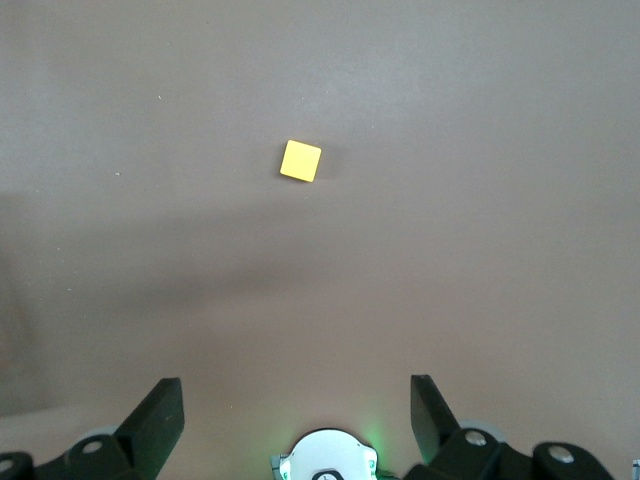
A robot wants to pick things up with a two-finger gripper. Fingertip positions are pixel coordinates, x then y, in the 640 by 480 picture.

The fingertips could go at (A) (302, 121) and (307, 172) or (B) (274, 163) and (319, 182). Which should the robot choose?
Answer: B

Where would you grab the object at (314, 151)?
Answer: [[278, 154], [322, 166]]

